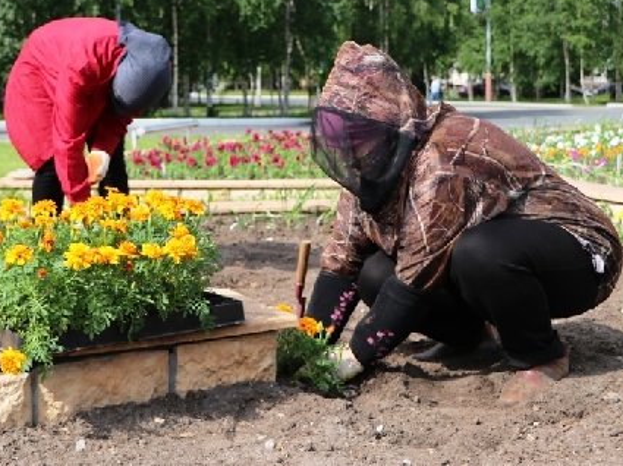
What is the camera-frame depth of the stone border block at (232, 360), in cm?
314.5
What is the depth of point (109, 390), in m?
2.926
